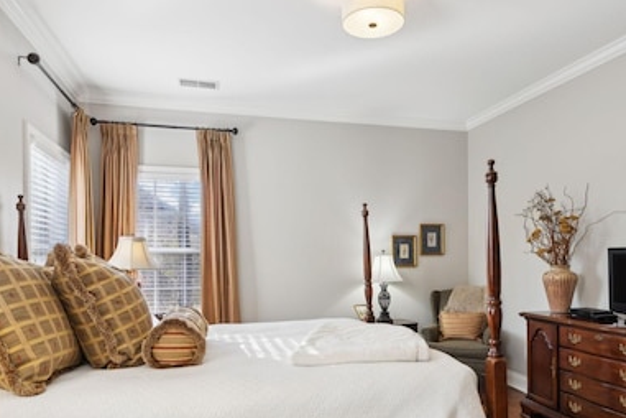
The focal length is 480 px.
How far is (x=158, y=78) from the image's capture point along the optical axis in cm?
411

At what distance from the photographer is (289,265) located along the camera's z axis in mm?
4682

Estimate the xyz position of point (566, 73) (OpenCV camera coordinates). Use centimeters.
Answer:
(206, -108, 388)

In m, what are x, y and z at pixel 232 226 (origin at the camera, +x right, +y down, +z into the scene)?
(-0.74, 0.18, 4.51)

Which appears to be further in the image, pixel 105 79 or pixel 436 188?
pixel 436 188

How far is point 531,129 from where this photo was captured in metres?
4.32

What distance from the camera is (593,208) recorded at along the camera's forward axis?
356 centimetres

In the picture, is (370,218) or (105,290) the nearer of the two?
(105,290)

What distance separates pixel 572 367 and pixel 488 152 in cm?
250

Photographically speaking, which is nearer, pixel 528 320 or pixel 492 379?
pixel 492 379

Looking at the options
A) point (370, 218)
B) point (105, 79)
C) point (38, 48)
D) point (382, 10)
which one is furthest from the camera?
point (370, 218)

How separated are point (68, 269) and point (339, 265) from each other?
3.15 meters

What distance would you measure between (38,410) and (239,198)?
332cm

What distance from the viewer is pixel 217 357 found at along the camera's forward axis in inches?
79.8

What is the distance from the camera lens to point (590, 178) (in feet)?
11.8

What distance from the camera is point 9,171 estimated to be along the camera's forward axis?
9.62 ft

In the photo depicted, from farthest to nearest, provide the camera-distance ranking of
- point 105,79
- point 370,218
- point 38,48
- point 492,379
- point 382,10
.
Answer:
point 370,218, point 105,79, point 38,48, point 382,10, point 492,379

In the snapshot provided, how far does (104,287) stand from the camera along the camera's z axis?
1956 millimetres

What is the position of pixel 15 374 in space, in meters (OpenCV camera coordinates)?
(-0.95, 0.53, 1.52)

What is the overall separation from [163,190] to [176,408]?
3344mm

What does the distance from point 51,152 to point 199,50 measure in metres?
1.33

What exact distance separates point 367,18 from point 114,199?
2.83 meters

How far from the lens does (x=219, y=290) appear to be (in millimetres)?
4409
